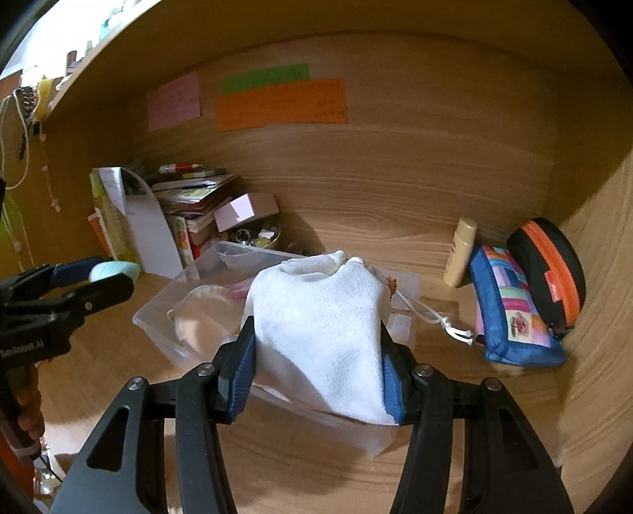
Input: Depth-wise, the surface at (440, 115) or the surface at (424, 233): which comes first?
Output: the surface at (440, 115)
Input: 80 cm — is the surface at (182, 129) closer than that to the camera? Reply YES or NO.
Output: YES
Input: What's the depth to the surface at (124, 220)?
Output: approx. 33.3 cm
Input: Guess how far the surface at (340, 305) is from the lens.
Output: approx. 9.7 cm
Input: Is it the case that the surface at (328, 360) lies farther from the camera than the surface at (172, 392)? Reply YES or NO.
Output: YES
